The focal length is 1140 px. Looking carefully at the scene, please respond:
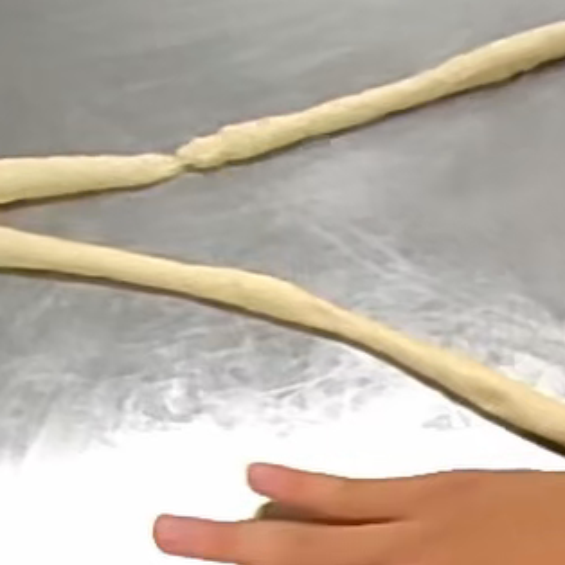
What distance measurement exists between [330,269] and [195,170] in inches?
2.93

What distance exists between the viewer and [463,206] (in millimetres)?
483

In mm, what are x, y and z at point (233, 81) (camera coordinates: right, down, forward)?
(-22, -91, 518)

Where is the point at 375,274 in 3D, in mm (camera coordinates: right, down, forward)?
(38, -3, 462)

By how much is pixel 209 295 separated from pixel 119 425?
0.199ft

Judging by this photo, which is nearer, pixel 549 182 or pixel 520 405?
pixel 520 405

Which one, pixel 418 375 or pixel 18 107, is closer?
pixel 418 375

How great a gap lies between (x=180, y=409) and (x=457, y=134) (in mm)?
173

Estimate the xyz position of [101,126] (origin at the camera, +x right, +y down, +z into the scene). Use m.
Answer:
(-0.078, -0.067, 0.497)

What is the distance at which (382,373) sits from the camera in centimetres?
43.6

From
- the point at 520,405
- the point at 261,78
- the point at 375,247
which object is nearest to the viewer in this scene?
the point at 520,405

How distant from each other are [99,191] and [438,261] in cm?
14.4

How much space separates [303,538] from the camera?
0.378 m

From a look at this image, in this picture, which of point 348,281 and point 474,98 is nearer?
point 348,281

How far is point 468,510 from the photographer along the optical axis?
37.3cm

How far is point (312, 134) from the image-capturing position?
0.497m

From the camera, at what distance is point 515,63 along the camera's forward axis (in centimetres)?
50.8

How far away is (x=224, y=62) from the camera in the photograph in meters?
0.527

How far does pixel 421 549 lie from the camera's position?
369mm

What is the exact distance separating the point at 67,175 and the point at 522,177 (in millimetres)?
193

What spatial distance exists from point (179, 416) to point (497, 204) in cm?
16.2

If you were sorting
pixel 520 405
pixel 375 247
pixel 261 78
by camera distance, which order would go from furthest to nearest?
pixel 261 78, pixel 375 247, pixel 520 405

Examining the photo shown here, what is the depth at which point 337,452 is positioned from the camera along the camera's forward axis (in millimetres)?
426
